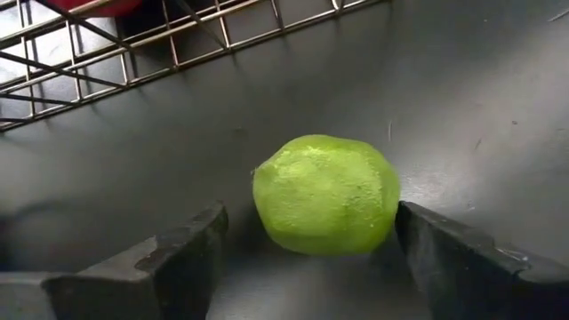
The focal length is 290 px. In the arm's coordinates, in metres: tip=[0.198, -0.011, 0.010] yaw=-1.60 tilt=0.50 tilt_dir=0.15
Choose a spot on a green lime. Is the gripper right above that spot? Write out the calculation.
Green lime: at (324, 193)
Going straight down, the gripper lands at: (313, 213)
Offset right in the picture ≈ 0.004 m
Offset up in the picture ≈ 0.007 m
Picture right, in the arm's axes = (cos(yaw), sin(yaw)) = (cos(-1.60), sin(-1.60)) = (-0.029, -1.000)
Picture up, in the arm's axes = (-sin(yaw), cos(yaw)) = (1.000, -0.029)
Move = offset right * picture right + offset up * picture up = 0.004 * (-0.029, -1.000) + 0.007 * (1.000, -0.029) = (0.007, -0.004) m
Target = tip + move = (0.198, -0.011) + (0.007, -0.004) = (0.205, -0.015) m
Distance to move = sqrt(0.007^2 + (-0.004)^2) = 0.008 m
Lined up (within 0.02 m)? 0.008 < 0.02, so yes
